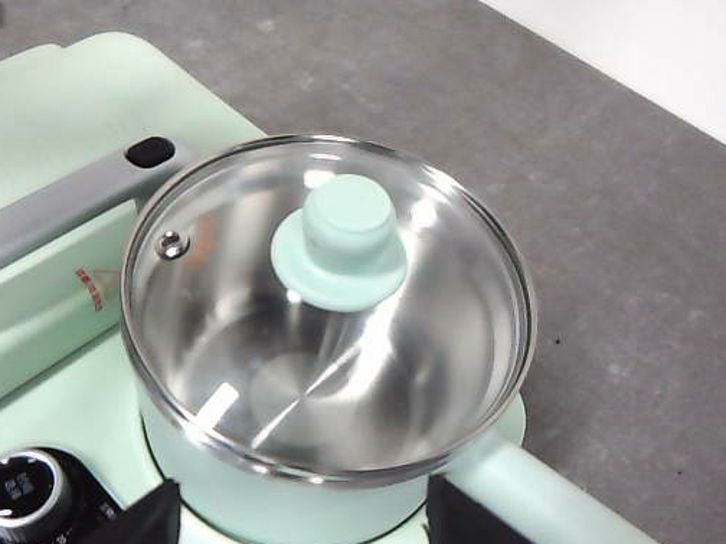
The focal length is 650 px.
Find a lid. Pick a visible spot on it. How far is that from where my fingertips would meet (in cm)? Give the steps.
Where the fingertips would meet: at (307, 499), depth: about 12.3 cm
Lid: at (327, 288), depth: about 22.1 cm
Ahead = object depth - fingertip depth = 22.1 - 12.3 = 9.8 cm
Right of the fingertips: about 0.8 cm
Down from the fingertips: about -4.9 cm
Straight-line distance = sqrt(ahead^2 + right^2 + down^2) = sqrt(9.8^2 + 0.8^2 + (-4.9)^2) = 11.0 cm
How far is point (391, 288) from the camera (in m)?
0.225
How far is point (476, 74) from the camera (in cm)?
58.0
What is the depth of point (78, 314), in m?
0.302
